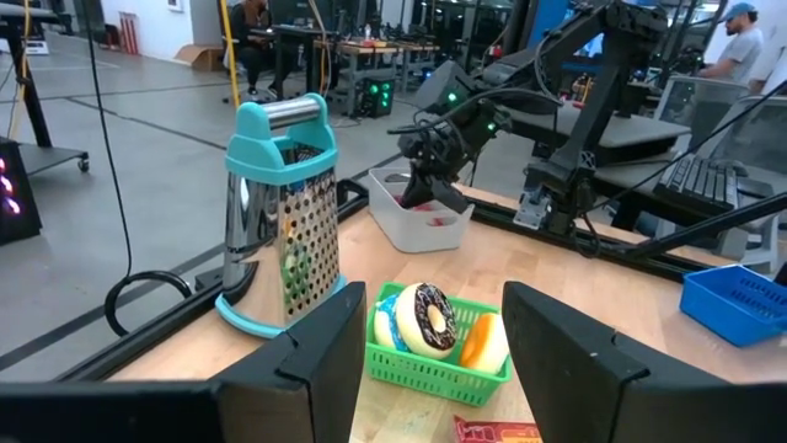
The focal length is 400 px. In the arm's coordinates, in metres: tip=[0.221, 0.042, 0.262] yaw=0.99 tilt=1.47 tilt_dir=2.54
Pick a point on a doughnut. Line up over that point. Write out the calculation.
Doughnut: at (433, 316)
Spot straight below the gripper: below the image
Error right in the image ≈ 0.058 m
Error up in the image ≈ 0.249 m
Image right, in the arm's axes = (cos(yaw), sin(yaw)) = (cos(0.99), sin(0.99)) = (0.549, 0.836)
Image up, in the arm's axes = (-sin(yaw), cos(yaw)) = (-0.836, 0.549)
Move = error right · image right + error up · image up = 0.058 · (0.549, 0.836) + 0.249 · (-0.836, 0.549) = (-0.176, 0.185) m
New position = tip + move = (0.221, 0.042) + (-0.176, 0.185) = (0.045, 0.227) m
Distance to move = √((-0.176)² + 0.185²) = 0.255 m
Lined up to begin with (within 0.02 m)? 0.255 ≥ 0.02, so no
